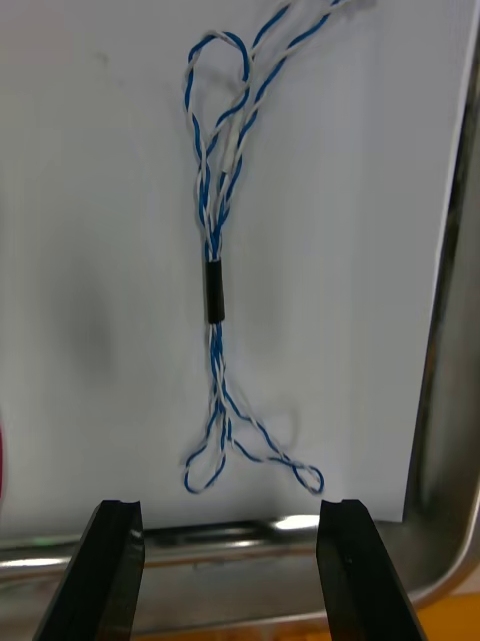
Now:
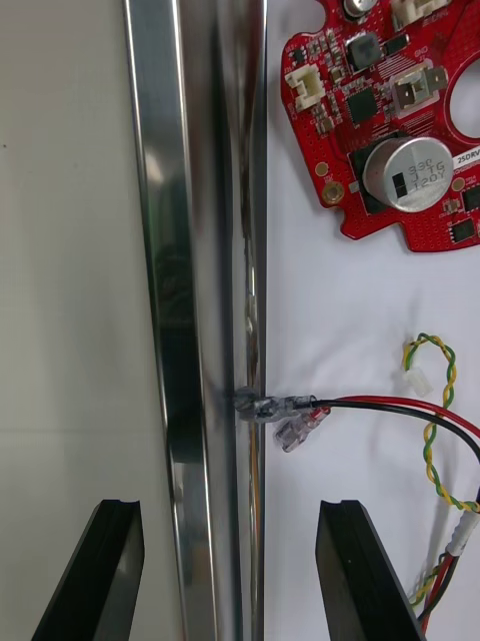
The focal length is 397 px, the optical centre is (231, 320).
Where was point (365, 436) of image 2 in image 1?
out of view
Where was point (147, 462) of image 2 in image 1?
out of view
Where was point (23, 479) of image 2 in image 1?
out of view
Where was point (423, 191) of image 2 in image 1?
out of view
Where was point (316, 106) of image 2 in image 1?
out of view
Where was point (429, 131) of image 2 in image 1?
out of view
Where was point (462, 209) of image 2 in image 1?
out of view
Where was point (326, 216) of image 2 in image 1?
out of view
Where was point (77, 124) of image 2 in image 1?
out of view
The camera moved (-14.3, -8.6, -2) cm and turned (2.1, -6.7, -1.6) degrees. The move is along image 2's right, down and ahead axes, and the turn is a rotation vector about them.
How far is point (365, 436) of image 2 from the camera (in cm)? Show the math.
In image 1: out of view, so can't triangulate
Estimated depth ≈ 13.3 cm
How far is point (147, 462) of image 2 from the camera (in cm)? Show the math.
In image 1: out of view, so can't triangulate
Estimated depth ≈ 14.0 cm
